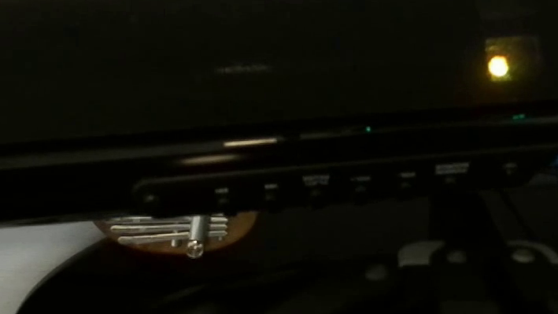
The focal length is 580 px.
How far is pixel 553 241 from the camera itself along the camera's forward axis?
0.883ft

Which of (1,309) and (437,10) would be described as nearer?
(437,10)

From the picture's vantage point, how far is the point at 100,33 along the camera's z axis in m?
0.174

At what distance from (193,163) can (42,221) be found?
52mm

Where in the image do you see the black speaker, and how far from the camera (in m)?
(164, 62), 0.169 m

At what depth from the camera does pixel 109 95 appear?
0.166m

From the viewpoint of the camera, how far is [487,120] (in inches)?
6.15

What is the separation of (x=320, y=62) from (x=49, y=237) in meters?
0.170

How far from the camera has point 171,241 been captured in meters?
0.240

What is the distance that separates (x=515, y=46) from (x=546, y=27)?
0.041ft

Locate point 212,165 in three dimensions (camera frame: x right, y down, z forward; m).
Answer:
(-0.017, 0.002, 0.160)

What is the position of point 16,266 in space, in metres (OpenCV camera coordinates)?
(-0.120, 0.051, 0.285)

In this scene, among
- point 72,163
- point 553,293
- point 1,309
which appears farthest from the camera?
point 1,309

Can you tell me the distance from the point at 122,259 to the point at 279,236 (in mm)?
71

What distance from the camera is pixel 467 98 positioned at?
0.158 meters

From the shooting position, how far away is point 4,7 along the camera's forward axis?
0.180 meters

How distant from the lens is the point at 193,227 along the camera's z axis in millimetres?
229

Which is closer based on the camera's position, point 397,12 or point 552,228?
point 397,12
